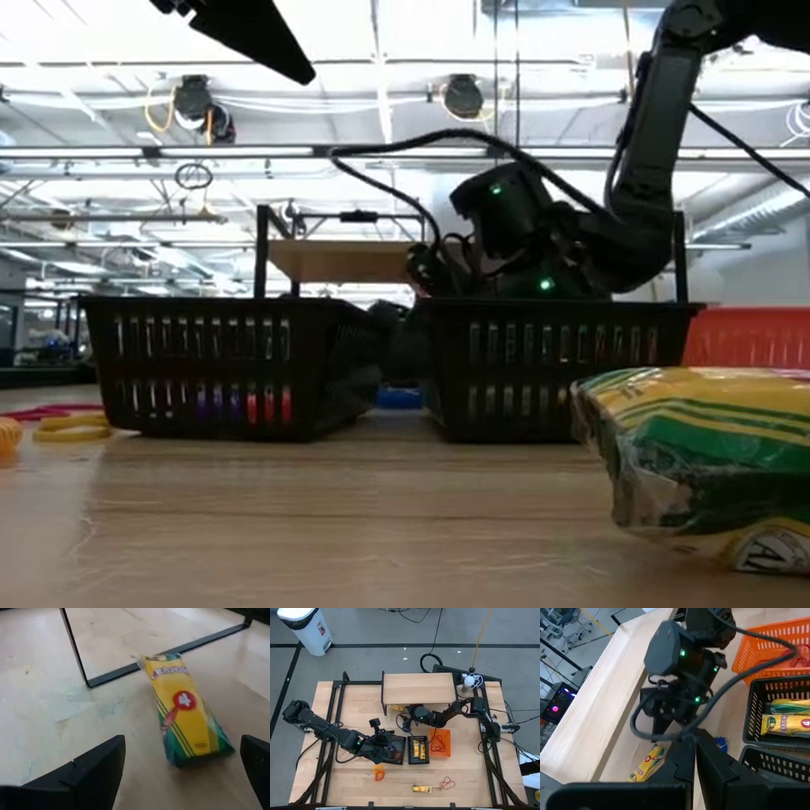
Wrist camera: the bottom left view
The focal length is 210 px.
Fingertips: closer than 4 cm to the yellow crayon pack seen at [184, 709]? Return a boolean.
=> True
